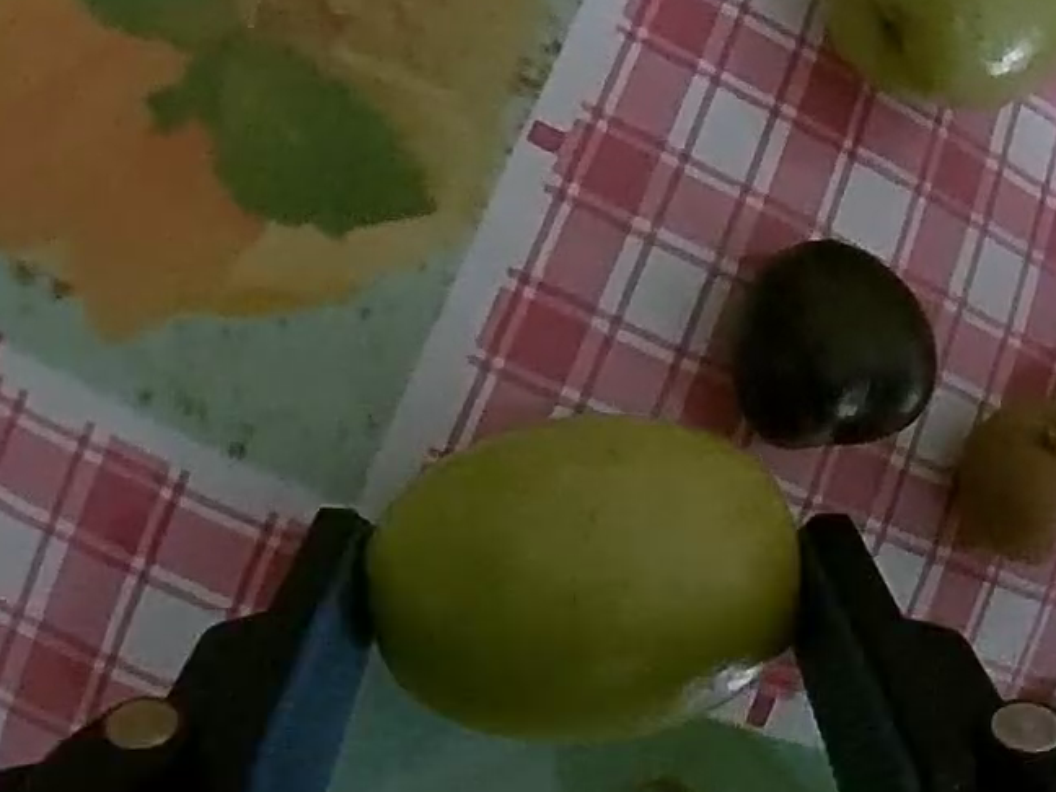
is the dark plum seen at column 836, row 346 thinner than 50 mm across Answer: Yep.
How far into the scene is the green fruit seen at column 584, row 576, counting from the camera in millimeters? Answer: 97 mm.
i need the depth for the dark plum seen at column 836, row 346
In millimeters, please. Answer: 125 mm.
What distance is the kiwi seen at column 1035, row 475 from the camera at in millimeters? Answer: 131 mm.
